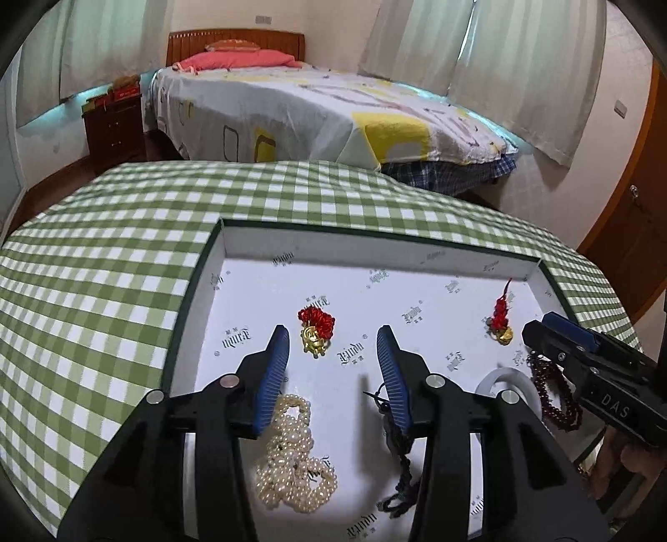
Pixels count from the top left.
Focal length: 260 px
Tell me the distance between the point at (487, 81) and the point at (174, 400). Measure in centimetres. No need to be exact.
181cm
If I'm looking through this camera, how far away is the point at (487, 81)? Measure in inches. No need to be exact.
40in
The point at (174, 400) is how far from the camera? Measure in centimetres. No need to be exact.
7cm
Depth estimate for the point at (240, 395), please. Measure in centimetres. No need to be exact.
7cm
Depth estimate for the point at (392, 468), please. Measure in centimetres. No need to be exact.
11cm
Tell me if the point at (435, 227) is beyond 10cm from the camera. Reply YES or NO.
YES
